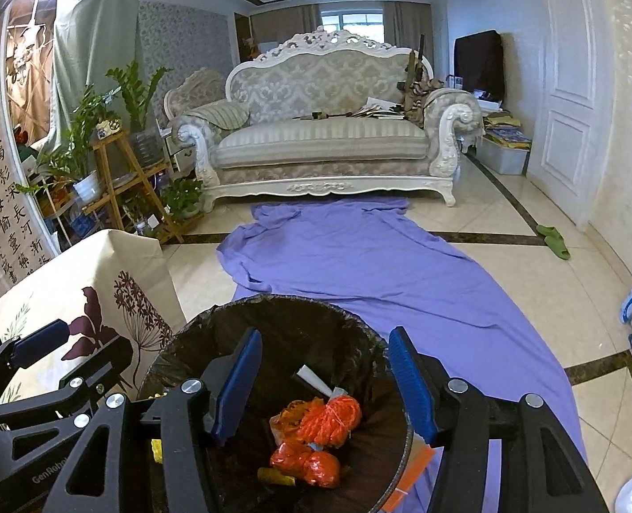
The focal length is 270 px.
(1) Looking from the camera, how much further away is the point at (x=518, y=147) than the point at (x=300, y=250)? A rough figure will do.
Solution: Along the optical axis, the point at (x=518, y=147) is offset behind the point at (x=300, y=250) by 46 cm.
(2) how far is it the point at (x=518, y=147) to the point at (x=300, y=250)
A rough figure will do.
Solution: Taking depth into account, the point at (x=518, y=147) and the point at (x=300, y=250) are 209 cm apart.
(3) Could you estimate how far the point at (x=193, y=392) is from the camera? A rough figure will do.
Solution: Looking through the camera, the point at (x=193, y=392) is about 7 cm away.
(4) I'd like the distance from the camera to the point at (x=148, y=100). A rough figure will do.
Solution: The camera sees the point at (x=148, y=100) at a depth of 115 cm.
